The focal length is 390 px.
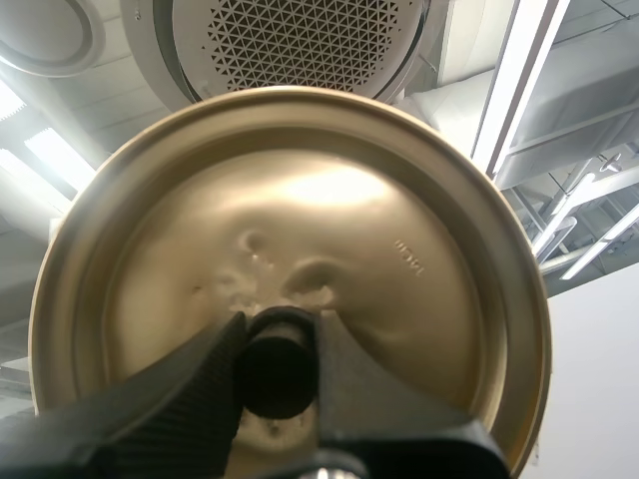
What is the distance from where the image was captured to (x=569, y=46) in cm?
216.1

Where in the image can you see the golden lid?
(398,249)

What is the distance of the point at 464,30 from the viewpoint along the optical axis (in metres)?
2.19

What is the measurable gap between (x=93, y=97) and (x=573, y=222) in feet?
15.68

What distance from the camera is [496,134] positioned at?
2059mm

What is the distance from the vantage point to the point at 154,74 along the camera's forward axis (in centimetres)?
35.9

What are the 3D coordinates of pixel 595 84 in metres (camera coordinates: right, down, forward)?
(1.447, -0.831, 2.066)

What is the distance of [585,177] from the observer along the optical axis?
3.39 meters

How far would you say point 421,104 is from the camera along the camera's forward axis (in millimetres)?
2448

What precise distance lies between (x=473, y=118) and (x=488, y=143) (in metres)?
0.30

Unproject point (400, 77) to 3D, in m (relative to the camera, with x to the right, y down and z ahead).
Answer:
(0.088, -0.190, 0.457)

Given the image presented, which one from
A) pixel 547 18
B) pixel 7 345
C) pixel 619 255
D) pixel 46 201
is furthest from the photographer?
pixel 619 255

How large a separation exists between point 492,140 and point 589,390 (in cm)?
183.2

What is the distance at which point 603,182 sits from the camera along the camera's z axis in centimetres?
348.9

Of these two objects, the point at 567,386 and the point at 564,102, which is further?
the point at 564,102

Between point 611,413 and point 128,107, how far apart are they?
8.072 feet

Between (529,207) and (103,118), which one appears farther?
(529,207)

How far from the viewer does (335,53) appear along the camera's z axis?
1.362 feet
